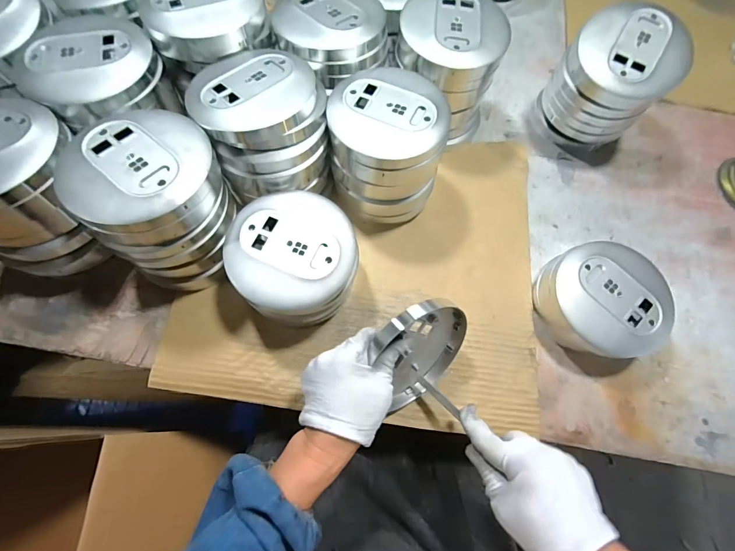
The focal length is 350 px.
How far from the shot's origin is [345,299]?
447 millimetres

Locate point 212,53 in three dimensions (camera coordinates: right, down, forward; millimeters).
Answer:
(-179, -256, 405)

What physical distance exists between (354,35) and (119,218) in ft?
1.057

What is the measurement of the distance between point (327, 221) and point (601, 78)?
380 mm

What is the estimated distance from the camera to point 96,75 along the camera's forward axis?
369 millimetres

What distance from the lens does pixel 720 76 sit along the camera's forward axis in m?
0.775

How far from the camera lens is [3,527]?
2.495 feet

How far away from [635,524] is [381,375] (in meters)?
1.145

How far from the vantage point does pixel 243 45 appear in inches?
15.95

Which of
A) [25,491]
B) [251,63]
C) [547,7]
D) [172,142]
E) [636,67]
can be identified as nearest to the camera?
[172,142]

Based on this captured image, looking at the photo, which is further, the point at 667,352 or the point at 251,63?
the point at 667,352

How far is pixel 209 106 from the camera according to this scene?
1.150 ft

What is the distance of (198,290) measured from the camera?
1.427ft

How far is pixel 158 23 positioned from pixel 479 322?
50.0 cm

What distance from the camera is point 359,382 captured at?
29.7cm

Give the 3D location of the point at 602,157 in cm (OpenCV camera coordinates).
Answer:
(37.0, -18.6, 55.3)

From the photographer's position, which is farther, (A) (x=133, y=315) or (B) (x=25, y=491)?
(B) (x=25, y=491)

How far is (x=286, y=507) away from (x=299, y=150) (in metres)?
0.335

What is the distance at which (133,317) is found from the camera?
0.427 meters

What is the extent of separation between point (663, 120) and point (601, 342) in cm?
44.2

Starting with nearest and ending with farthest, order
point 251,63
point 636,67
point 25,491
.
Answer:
point 251,63
point 636,67
point 25,491

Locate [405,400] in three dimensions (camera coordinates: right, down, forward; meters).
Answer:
(0.043, 0.143, 0.403)
